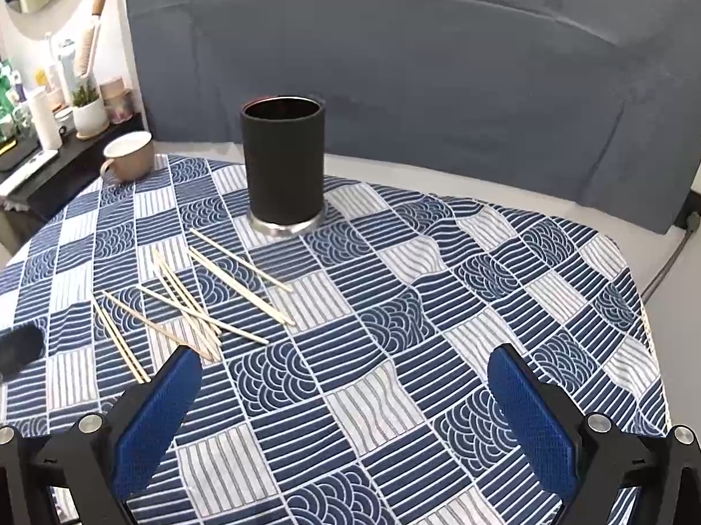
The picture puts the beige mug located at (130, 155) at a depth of 54.3 centimeters.
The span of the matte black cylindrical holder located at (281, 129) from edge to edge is 10.0 centimeters.
